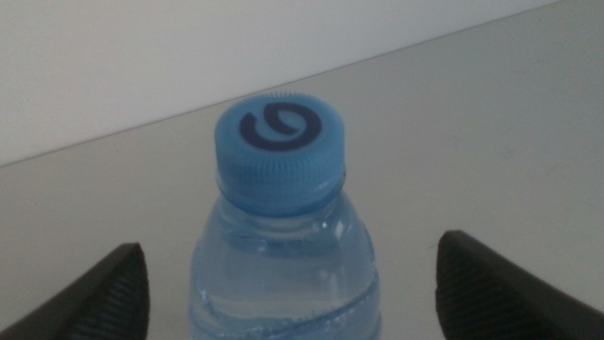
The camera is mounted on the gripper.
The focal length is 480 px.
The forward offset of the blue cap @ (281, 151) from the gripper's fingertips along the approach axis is 23.4cm.
